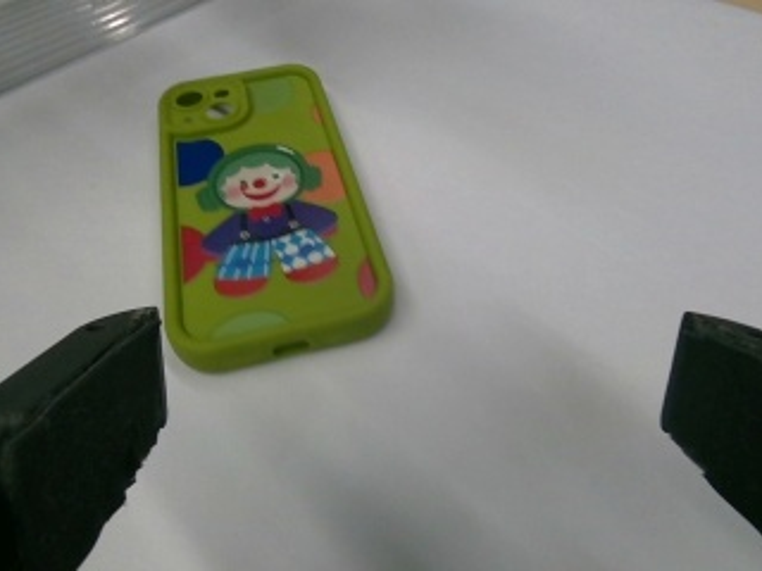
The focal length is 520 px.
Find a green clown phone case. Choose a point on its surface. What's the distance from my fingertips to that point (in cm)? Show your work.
Where the fingertips would meet: pixel (402, 315), depth ≈ 11.2 cm
Green clown phone case: pixel (279, 281), depth ≈ 17.4 cm
Forward = object depth - fingertip depth = 17.4 - 11.2 = 6.2 cm
Right of the fingertips ≈ -3.6 cm
Down from the fingertips ≈ -0.8 cm
Straight-line distance = √(forward² + right² + down²) = √(6.2² + (-3.6)² + (-0.8)²) = 7.2 cm
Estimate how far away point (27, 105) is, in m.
0.263
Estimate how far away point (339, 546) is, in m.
0.136
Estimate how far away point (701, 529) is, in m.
0.134
